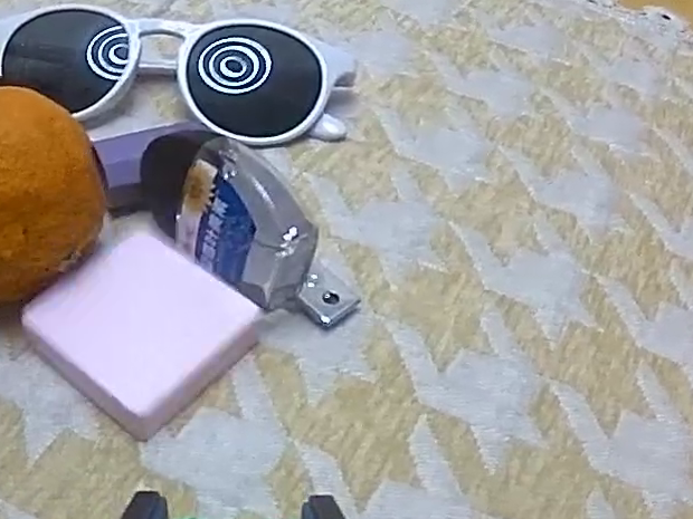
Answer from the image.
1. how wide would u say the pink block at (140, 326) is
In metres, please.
0.043
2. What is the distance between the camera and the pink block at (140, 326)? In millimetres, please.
192
